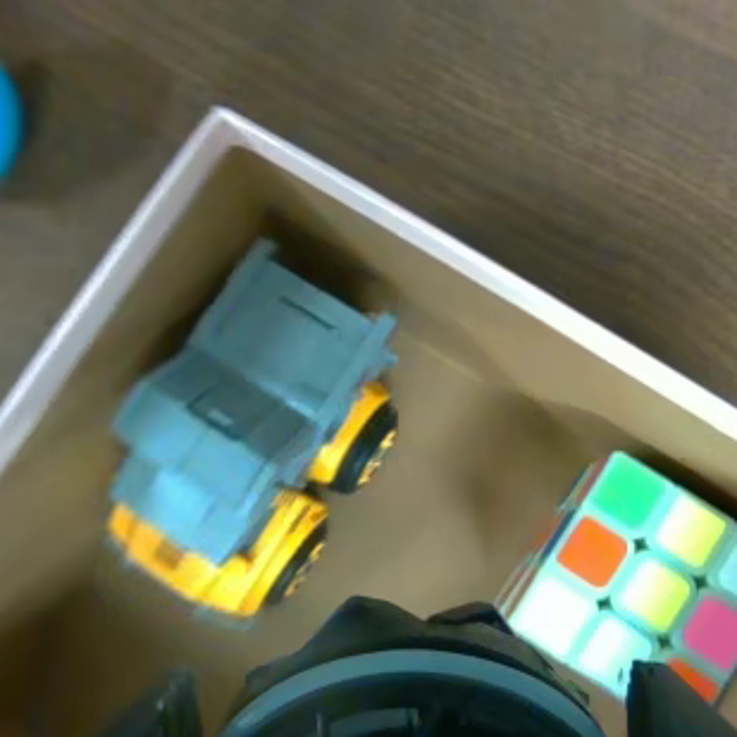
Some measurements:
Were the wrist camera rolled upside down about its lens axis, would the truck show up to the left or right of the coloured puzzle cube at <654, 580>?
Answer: right
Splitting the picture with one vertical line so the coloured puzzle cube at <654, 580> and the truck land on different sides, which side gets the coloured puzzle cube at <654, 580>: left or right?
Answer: right
